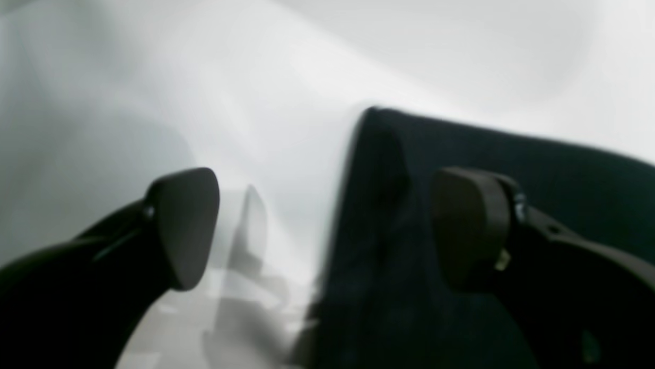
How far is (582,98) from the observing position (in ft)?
0.463

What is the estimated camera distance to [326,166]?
14.7cm

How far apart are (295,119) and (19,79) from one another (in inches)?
5.95

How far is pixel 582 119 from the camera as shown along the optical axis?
140 millimetres

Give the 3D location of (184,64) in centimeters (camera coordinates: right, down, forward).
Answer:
(-7.6, -6.4, 15.4)

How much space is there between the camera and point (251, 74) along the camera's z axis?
0.152m

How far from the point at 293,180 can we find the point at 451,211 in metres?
0.085

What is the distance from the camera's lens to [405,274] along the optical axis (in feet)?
0.452

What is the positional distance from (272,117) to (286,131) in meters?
0.010

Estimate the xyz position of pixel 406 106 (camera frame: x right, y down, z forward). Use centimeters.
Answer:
(4.0, -4.0, 14.8)

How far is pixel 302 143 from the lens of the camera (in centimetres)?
14.9

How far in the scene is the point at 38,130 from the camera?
0.501ft

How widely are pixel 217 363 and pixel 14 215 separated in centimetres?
13.3

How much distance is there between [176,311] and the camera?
14.6cm

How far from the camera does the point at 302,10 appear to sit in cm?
15.3

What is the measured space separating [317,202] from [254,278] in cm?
5.1

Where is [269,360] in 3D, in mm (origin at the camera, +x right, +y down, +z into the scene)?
(-30, 92, 148)

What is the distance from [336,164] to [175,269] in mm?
91
